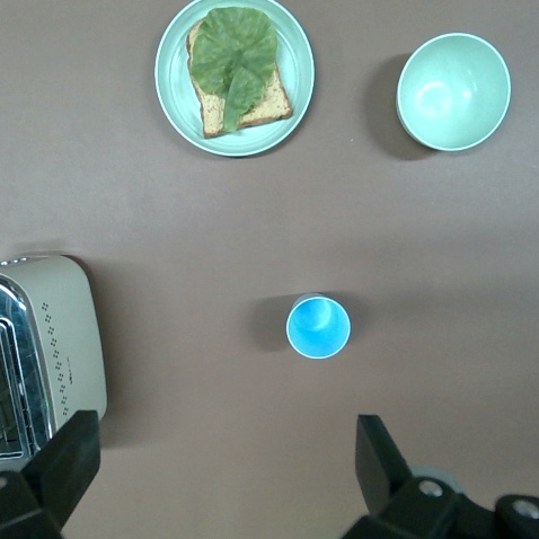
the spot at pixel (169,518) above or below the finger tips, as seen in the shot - below
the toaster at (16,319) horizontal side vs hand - left
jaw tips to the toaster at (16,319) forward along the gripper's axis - 270 mm
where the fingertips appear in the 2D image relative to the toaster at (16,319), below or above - below
